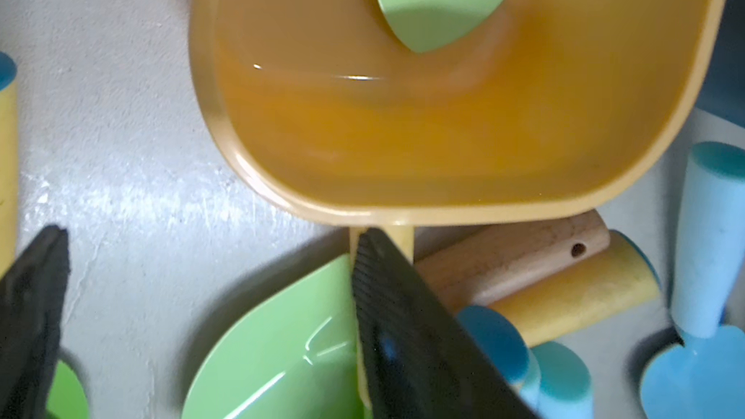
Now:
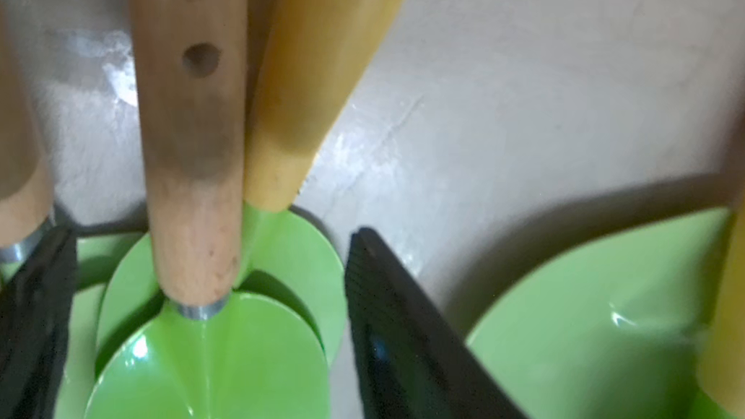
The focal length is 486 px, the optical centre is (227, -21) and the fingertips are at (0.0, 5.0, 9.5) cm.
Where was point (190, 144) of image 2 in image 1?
out of view
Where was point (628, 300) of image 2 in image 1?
[312, 339]
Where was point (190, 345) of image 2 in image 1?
out of view
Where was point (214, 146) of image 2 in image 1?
out of view
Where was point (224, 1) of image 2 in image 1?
out of view
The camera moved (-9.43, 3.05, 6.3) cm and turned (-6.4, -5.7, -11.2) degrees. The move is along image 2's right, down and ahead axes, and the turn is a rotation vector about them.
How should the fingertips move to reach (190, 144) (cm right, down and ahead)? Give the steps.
Same point in image 1: out of view, so can't triangulate
Depth: about 9.5 cm
Right of the camera: about -0.7 cm
Down from the camera: about 3.0 cm
From the fingertips = (right, down, depth) - fingertips = (-0.7, 3.0, 9.5) - (0.0, 5.0, 9.5) = (-0.7, -2.0, 0.0) cm
Between the fingers? no
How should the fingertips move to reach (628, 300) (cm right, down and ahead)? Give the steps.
Same point in image 1: (312, 339)
Lens distortion: small
With the camera's turn undone = (312, 339) rotated by (6.4, 5.7, 11.2) degrees = (291, 279)
Parallax in x = 291 - 628 = -337 px
Pixels from centre = 291 - 227 = 64 px
Depth = (focal length * move right - pixels from centre * move ahead) / parallax = (486 * (-9.43) - 64 * 6.3) / (-337) = (-4582.98 - 403.2) / (-337) = -4986.18 / (-337) = 14.8 cm
Right of the camera: about 12.3 cm
Down from the camera: about 9.2 cm
From the fingertips = (right, down, depth) - fingertips = (12.3, 9.2, 14.8) - (0.0, 5.0, 9.5) = (12.3, 4.2, 5.3) cm
Between the fingers? no
